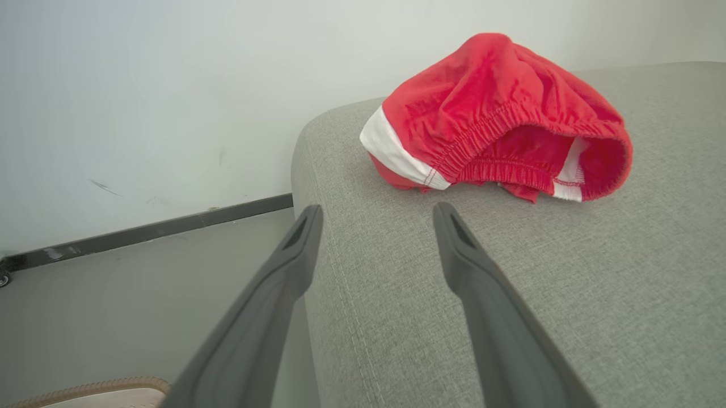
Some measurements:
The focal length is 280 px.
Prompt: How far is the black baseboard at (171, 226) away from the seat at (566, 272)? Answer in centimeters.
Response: 84.3 centimetres

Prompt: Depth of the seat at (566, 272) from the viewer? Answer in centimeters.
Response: 17.4 centimetres

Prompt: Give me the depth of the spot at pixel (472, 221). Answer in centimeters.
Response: 20.9 centimetres

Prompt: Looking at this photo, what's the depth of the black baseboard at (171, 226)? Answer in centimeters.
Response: 73.4 centimetres

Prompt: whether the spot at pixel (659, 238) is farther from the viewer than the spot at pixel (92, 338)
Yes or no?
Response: no

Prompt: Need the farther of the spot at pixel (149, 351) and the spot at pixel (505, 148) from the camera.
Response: the spot at pixel (149, 351)

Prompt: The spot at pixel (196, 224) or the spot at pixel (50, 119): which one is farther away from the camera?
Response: the spot at pixel (196, 224)

